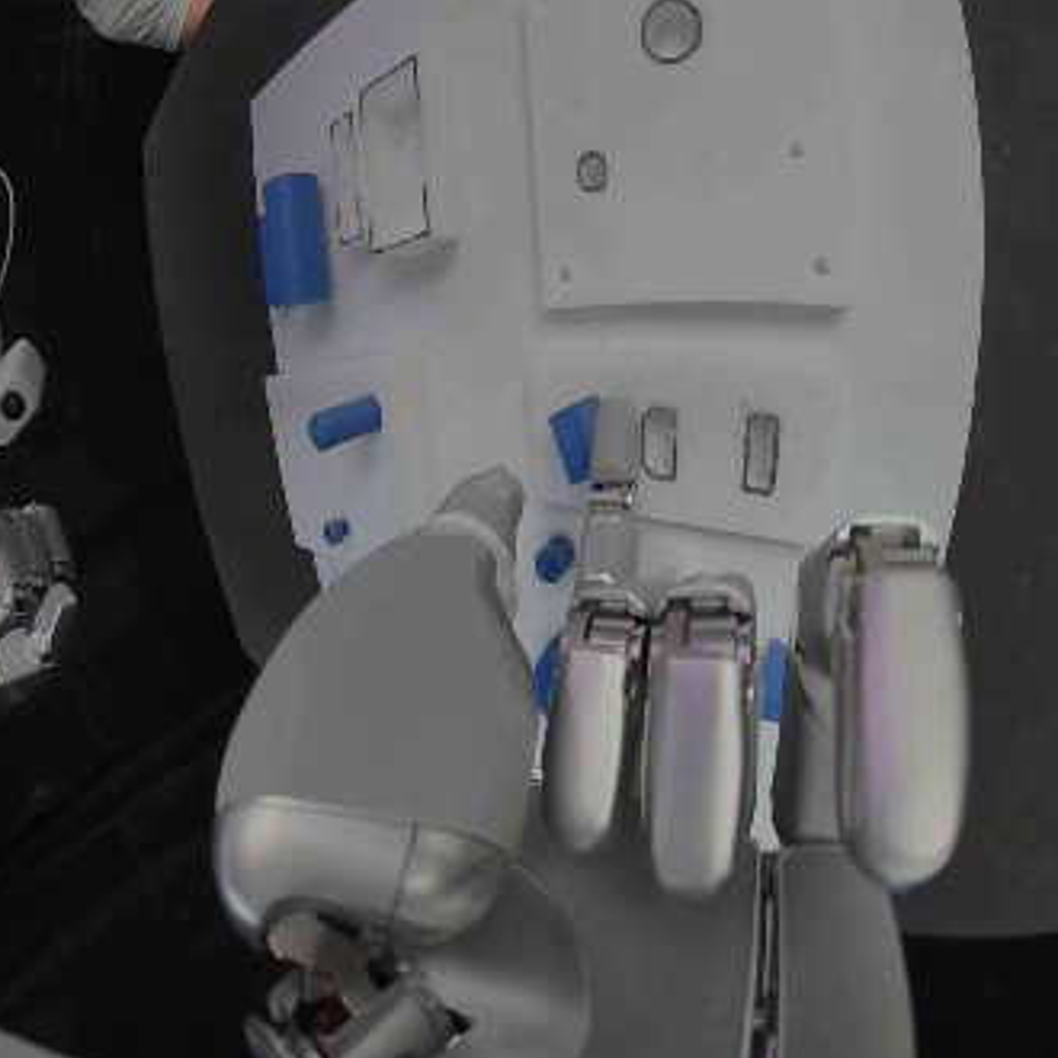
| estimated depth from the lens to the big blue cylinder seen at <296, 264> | 20.0 cm |
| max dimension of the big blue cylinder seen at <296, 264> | 5.9 cm |
